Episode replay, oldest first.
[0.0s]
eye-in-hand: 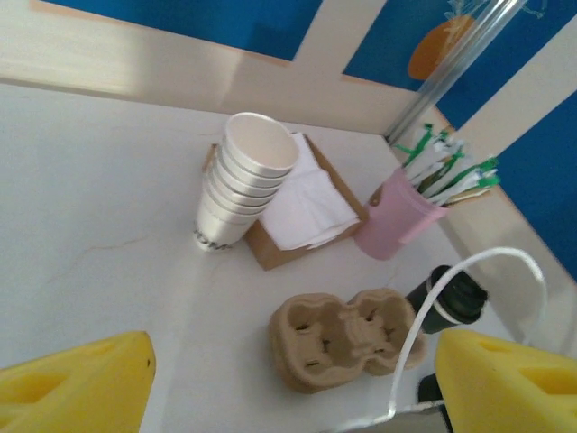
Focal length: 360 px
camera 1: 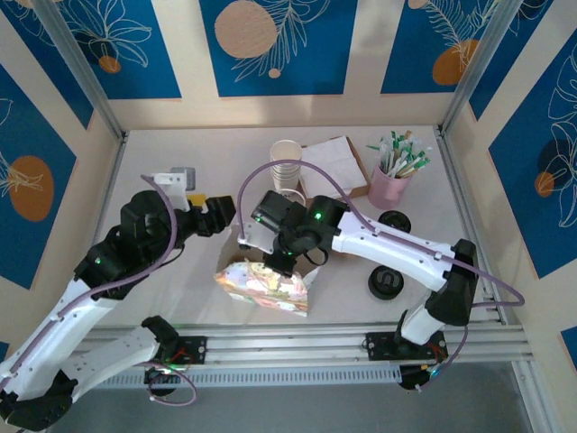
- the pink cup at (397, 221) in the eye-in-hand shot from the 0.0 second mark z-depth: 574 millimeters
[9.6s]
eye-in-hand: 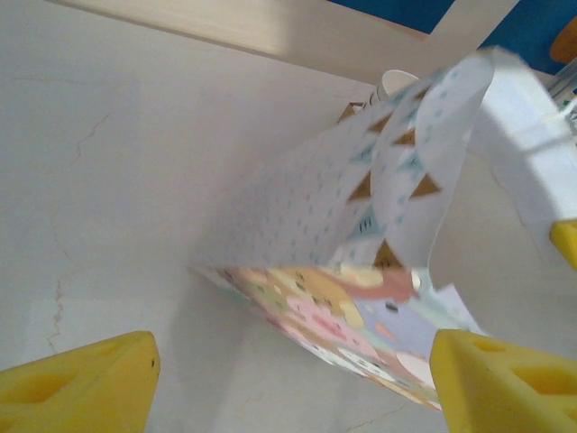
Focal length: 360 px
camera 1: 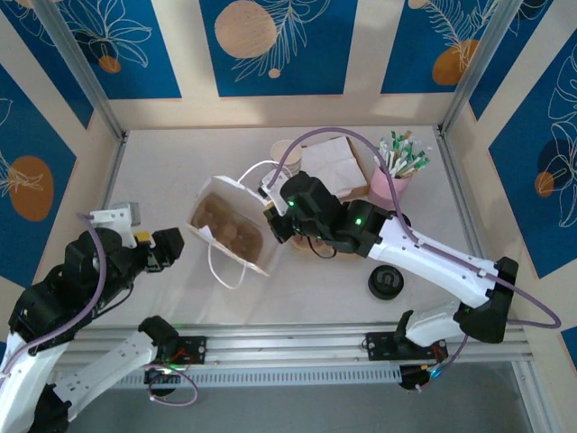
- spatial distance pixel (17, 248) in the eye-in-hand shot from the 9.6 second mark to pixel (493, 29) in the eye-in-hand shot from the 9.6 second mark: 886 millimeters
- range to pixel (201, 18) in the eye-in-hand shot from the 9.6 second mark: 628 millimeters
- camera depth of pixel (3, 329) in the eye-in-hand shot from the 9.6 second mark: 337 millimeters
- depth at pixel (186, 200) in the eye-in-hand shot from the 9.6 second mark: 475 millimeters
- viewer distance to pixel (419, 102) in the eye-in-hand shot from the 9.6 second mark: 164 millimeters
